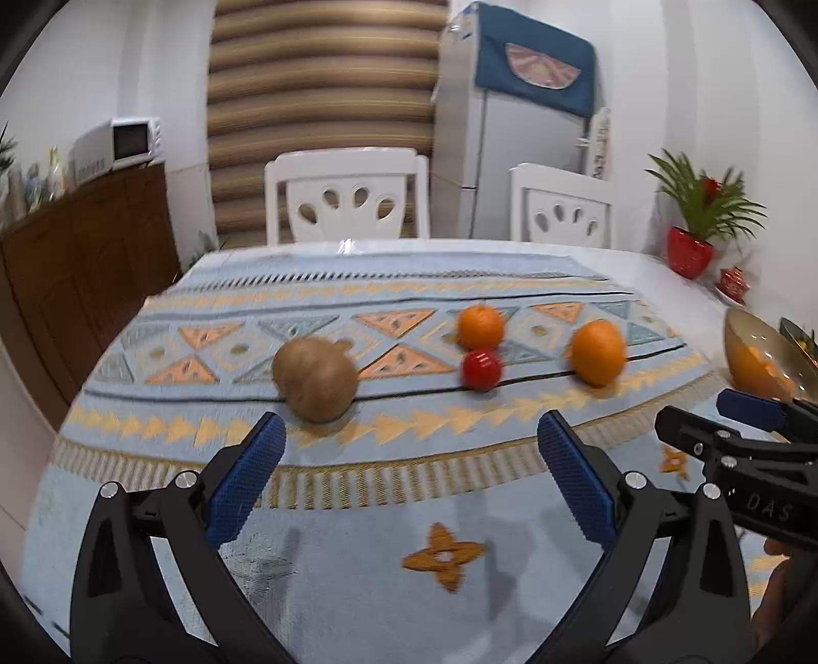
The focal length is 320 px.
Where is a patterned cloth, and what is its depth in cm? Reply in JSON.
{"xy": [410, 528], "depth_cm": 15.0}
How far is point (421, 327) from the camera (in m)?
0.31
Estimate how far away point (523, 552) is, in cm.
13.5
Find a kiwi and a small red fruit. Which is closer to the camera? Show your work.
Kiwi: pixel (316, 379), depth ≈ 19.1 cm
Small red fruit: pixel (481, 367), depth ≈ 23.3 cm
Depths: 19.1 < 23.3
Closer: kiwi
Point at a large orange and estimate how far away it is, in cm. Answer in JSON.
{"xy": [597, 344], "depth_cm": 23.3}
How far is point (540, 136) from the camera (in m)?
1.00
